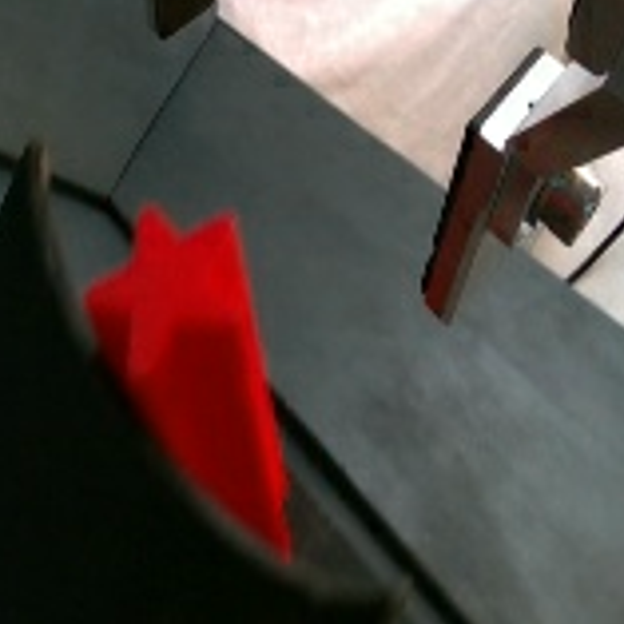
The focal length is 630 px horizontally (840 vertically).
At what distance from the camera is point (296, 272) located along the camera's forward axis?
0.421 m

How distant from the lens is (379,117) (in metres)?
0.583

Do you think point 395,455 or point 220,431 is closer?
point 220,431

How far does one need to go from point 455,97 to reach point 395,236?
17.3 cm

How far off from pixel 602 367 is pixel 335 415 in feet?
0.550

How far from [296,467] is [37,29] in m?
0.276

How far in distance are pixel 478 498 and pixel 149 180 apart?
0.932 feet

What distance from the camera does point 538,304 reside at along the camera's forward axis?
0.421 m

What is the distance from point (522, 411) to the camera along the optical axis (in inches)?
14.78

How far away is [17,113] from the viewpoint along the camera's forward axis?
37.9 centimetres

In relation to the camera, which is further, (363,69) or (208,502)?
(363,69)

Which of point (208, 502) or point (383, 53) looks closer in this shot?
point (208, 502)

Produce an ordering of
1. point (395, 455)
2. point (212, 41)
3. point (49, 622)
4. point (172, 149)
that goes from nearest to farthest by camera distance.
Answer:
1. point (49, 622)
2. point (395, 455)
3. point (172, 149)
4. point (212, 41)

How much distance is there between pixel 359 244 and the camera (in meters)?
0.438

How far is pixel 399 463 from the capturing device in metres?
0.351

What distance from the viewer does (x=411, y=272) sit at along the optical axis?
1.403 ft

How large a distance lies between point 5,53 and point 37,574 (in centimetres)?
32.1

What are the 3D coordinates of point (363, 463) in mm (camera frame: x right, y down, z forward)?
(28, 62, 350)

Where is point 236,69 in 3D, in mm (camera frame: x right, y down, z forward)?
(-67, -163, 544)

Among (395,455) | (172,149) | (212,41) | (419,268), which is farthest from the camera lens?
(212,41)

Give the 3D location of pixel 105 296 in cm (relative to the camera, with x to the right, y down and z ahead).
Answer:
(-4.4, -0.3, 12.9)

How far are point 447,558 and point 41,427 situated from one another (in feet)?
0.785

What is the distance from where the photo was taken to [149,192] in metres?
0.455
